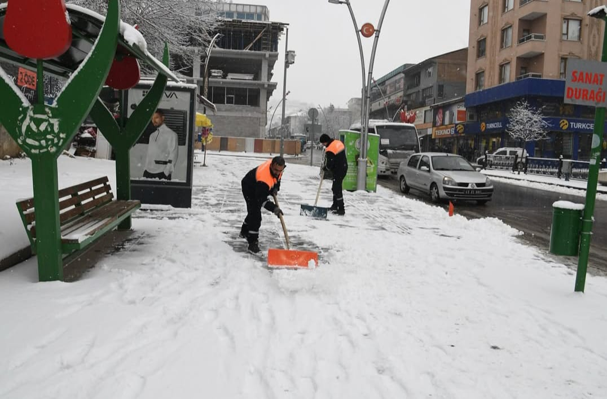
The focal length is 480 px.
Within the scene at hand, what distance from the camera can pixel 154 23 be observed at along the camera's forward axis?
17.7 meters

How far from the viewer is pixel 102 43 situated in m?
4.54

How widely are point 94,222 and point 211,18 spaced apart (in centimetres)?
1750

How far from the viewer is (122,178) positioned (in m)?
7.31

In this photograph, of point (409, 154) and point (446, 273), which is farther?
point (409, 154)

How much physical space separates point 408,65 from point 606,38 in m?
69.7

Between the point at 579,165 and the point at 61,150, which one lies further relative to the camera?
the point at 579,165

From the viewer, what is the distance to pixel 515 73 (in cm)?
3791

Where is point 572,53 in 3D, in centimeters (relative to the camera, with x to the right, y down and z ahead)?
(2024, -1098, 3594)

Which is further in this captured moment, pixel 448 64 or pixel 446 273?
pixel 448 64

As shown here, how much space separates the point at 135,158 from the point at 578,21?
125ft

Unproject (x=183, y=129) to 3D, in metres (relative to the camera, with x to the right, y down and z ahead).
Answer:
(-2.35, -1.37, 9.36)

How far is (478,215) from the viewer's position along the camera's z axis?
37.8 feet

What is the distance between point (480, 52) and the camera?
4372cm

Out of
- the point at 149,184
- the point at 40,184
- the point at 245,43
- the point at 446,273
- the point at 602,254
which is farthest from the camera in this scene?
the point at 245,43

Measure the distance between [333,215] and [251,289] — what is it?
5386 mm

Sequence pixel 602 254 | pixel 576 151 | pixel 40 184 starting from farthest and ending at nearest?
pixel 576 151 → pixel 602 254 → pixel 40 184

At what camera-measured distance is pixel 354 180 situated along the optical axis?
1455 centimetres

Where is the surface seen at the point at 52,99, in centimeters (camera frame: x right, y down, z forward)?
(-870, -346, 1656)

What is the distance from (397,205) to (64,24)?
31.3 feet

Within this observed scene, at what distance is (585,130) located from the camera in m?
35.4

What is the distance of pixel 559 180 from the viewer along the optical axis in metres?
23.0

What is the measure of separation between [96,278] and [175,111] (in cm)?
509
